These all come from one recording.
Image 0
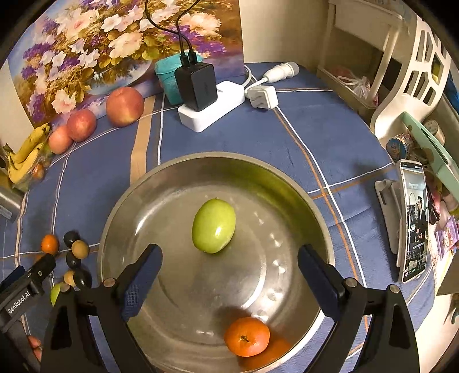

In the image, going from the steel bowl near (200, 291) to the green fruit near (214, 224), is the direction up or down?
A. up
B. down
A. up
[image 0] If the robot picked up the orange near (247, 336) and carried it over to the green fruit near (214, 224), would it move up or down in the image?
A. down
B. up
B. up
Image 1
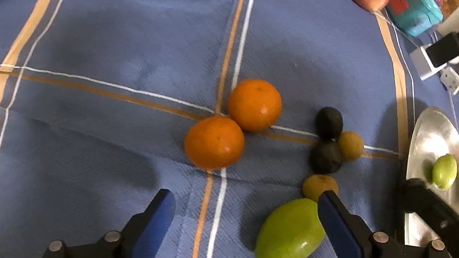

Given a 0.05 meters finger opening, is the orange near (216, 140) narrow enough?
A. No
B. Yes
B. Yes
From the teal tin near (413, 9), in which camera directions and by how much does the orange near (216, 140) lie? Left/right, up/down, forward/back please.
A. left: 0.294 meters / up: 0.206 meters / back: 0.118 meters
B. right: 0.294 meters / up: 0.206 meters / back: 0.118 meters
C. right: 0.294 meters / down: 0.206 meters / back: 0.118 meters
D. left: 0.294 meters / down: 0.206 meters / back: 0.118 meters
D. left: 0.294 meters / down: 0.206 meters / back: 0.118 meters
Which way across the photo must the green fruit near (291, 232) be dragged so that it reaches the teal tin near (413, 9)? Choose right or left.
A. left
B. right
B. right
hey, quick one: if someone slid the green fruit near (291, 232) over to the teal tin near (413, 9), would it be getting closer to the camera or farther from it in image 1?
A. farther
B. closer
A. farther
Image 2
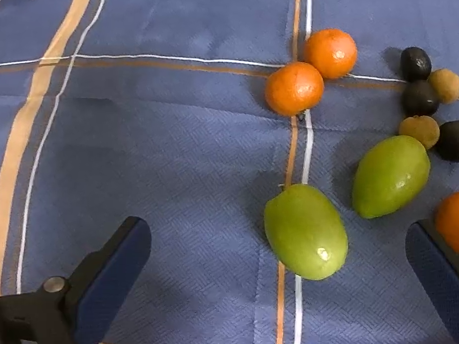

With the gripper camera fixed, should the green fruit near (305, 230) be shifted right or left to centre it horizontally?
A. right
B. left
B. left
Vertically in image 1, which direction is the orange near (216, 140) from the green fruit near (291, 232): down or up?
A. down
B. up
B. up
